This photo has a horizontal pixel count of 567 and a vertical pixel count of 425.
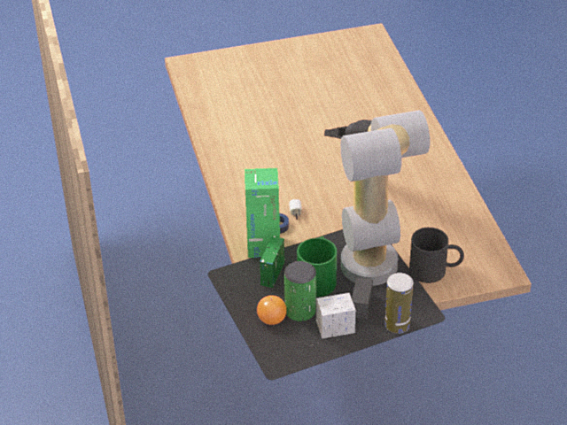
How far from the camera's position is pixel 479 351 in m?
3.57

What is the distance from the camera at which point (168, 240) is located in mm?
3911

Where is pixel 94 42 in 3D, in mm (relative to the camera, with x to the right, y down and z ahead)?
(-677, -607, 4686)

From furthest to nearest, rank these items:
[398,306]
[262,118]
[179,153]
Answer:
1. [179,153]
2. [262,118]
3. [398,306]

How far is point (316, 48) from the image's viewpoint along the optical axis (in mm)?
3545

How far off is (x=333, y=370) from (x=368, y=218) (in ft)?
2.81

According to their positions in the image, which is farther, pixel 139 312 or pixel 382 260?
pixel 139 312

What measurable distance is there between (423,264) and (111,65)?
2.07 metres

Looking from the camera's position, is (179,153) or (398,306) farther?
(179,153)

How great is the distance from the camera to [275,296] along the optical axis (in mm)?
2781

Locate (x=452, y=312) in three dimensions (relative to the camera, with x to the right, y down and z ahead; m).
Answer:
(0.474, 0.282, 3.676)

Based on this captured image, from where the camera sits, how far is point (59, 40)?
15.423ft

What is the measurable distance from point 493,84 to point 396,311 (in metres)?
1.94

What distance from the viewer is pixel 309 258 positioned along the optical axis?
2875 millimetres

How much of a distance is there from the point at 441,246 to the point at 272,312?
0.42 m

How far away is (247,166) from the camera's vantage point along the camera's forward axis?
317.6 cm

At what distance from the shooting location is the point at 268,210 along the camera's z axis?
2844mm
